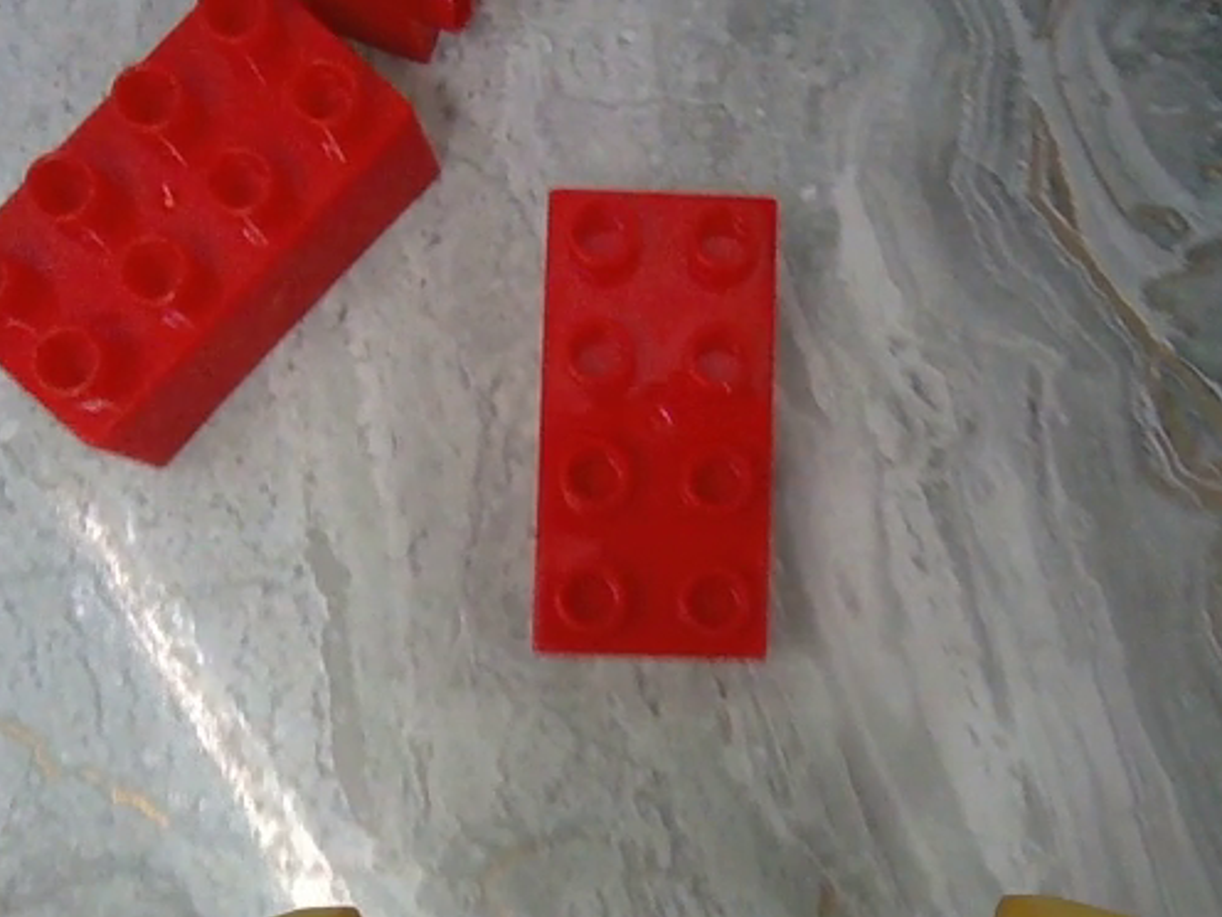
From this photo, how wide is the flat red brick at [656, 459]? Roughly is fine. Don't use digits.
Three centimetres.

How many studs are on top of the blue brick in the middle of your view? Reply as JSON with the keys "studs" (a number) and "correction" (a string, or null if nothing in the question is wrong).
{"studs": 8, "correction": "The brick in the middle is red, not blue."}

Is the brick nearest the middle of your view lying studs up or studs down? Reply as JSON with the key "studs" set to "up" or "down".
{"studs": "up"}

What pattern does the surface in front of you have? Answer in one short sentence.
It has a marble-like pattern of streaks and veins.

